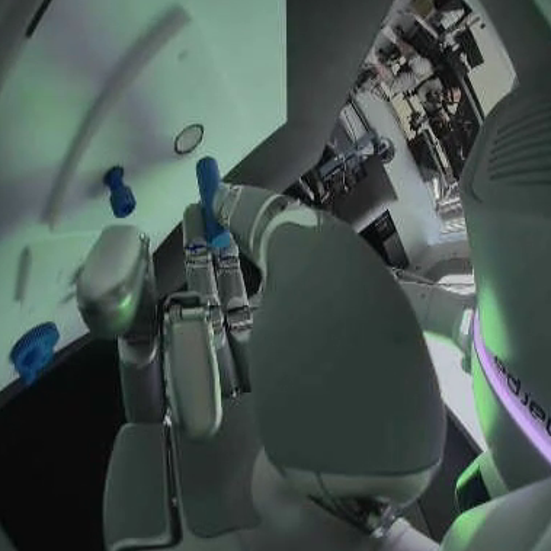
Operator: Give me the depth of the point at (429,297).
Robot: ~13.7 in
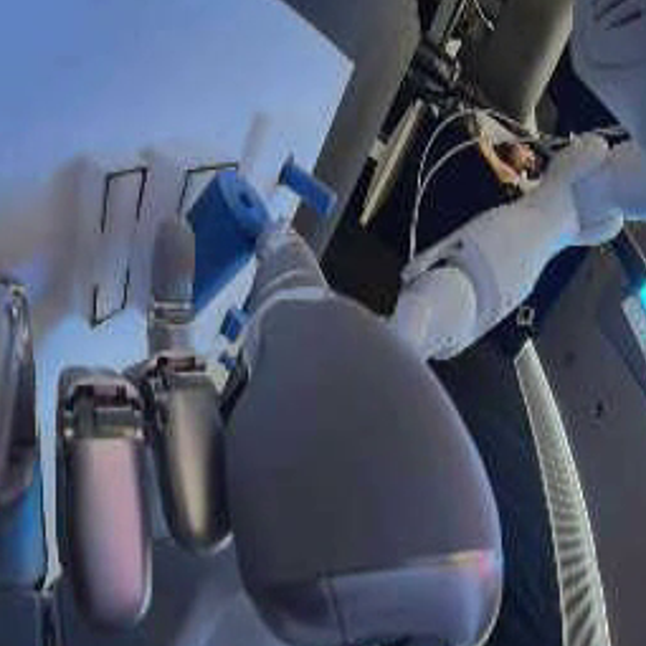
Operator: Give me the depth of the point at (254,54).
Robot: ~5.8 in
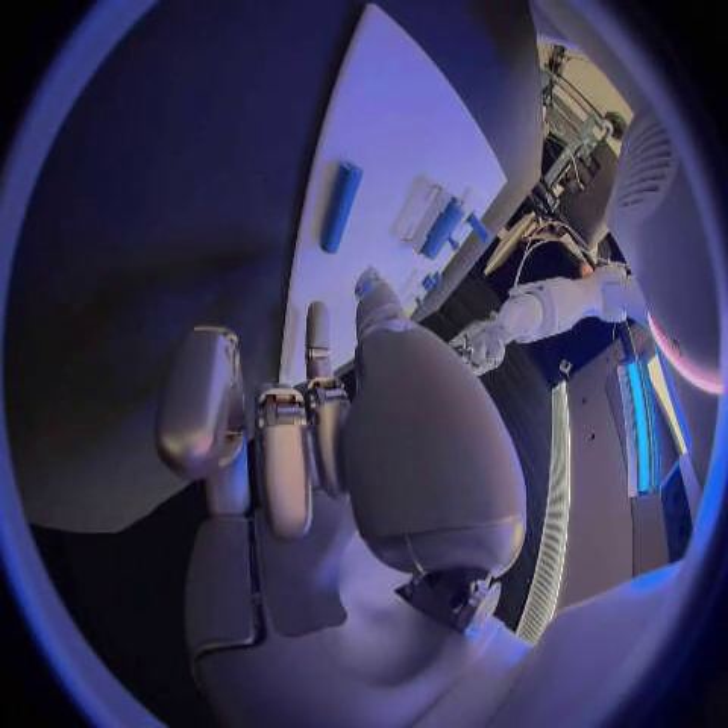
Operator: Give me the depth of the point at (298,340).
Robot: ~8.8 in
